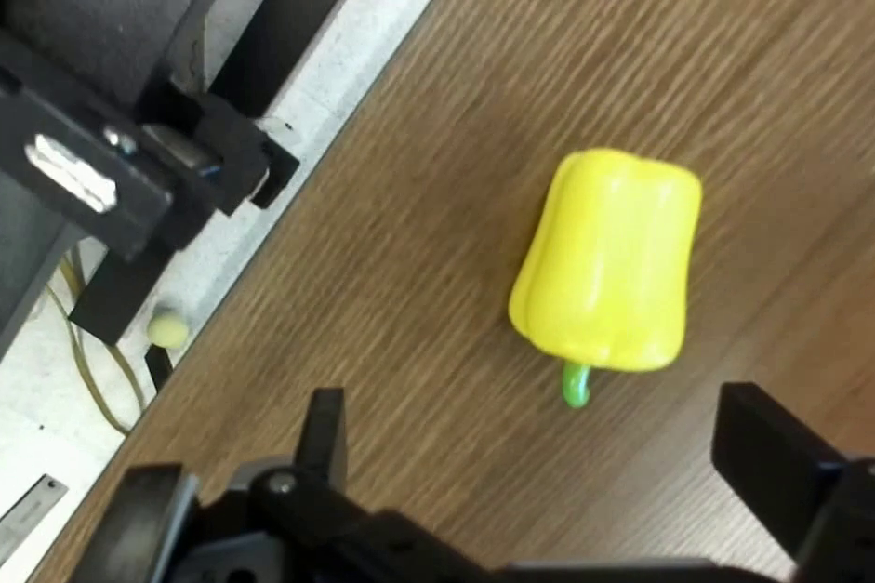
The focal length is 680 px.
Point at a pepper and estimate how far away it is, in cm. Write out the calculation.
Pixel: (609, 265)
Opposite edges: (519, 269), (687, 290)
Apparent size = sqrt((687 - 519)^2 + (290 - 269)^2) = 169 px
Physical size: about 5.0 cm
Distance = focal length * physical size / apparent size = 680 * 5.0 / 169 = 20.1 cm
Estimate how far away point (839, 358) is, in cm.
23.8
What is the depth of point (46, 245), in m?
0.21
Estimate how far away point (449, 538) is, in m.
0.26
